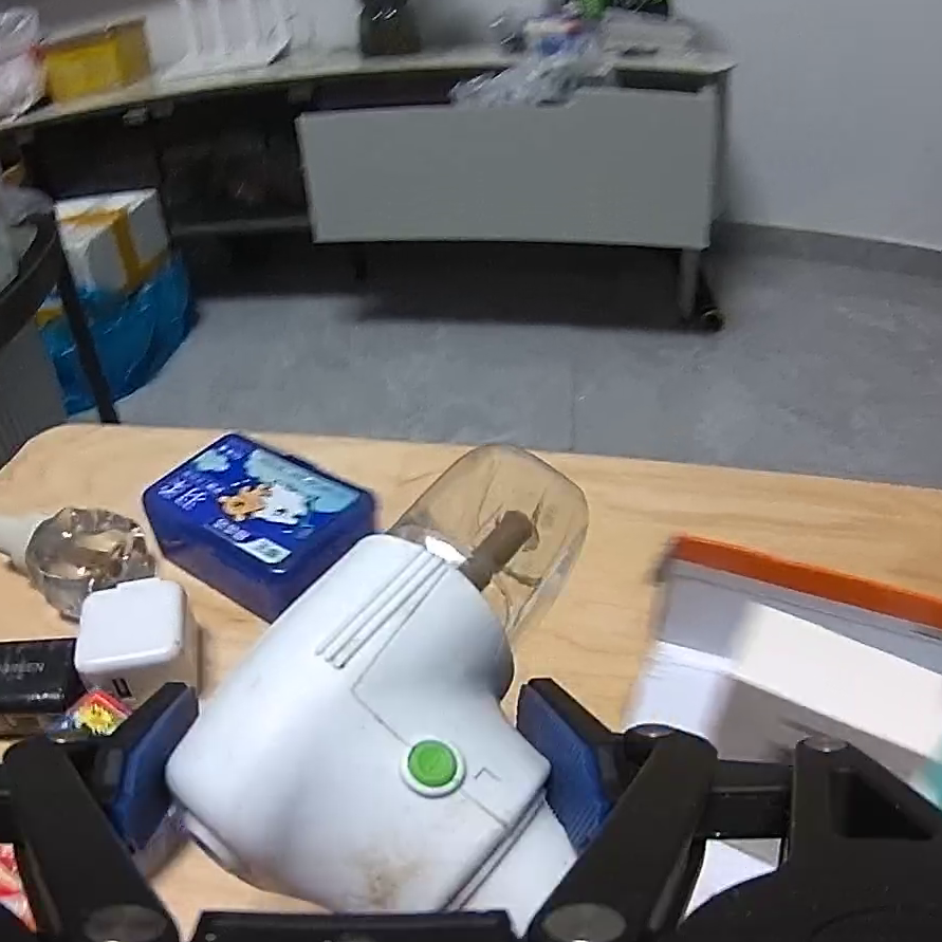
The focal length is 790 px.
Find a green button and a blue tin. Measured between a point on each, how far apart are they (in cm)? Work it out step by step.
Green button: at (433, 767), depth ~ 10.2 cm
Blue tin: at (245, 518), depth ~ 30.4 cm
Gap across the image ~ 6.2 cm
Depth gap = 30.4 - 10.2 = 20.2 cm
Distance = sqrt(gap across the image**2 + depth gap**2) = sqrt(6.2**2 + 20.2**2) = 21.1 cm
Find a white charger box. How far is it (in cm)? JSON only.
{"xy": [798, 681], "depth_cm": 15.9}
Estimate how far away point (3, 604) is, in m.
0.329
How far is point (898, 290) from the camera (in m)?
1.321
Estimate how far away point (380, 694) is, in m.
0.107
